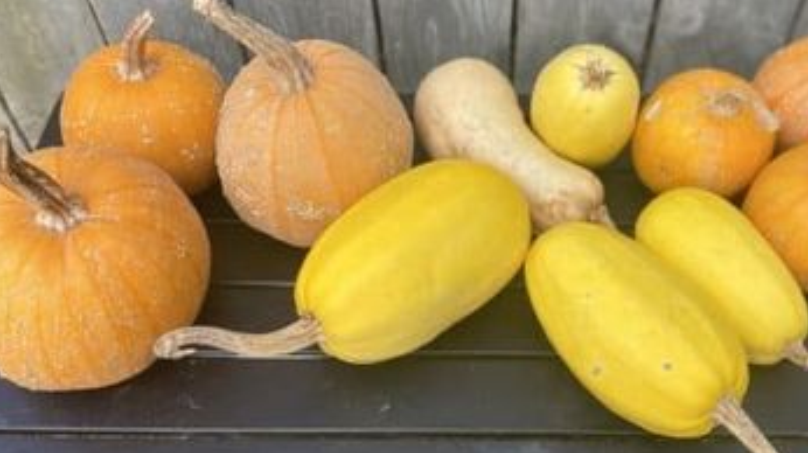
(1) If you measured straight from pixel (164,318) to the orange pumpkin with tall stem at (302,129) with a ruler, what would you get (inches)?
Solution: 7.0 in
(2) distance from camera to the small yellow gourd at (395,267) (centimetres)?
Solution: 102.3 cm
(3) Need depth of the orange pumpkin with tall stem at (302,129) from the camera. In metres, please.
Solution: 1.072 m
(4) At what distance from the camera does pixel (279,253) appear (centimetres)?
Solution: 118.2 cm
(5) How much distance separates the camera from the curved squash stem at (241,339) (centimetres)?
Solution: 101.2 cm
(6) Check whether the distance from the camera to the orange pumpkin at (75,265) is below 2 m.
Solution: yes
